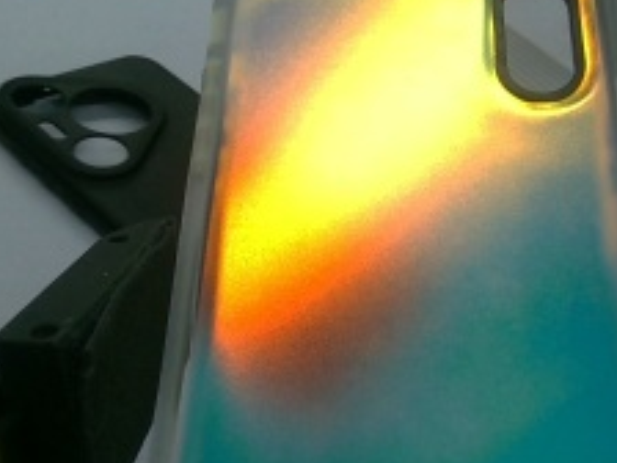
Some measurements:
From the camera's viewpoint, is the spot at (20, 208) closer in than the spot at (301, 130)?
no
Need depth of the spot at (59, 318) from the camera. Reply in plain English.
From the viewpoint of this photo, the spot at (59, 318) is 7.1 cm away.
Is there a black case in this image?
yes
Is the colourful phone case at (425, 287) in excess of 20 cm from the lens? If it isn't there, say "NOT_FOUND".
no
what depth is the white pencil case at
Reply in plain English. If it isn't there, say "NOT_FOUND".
NOT_FOUND
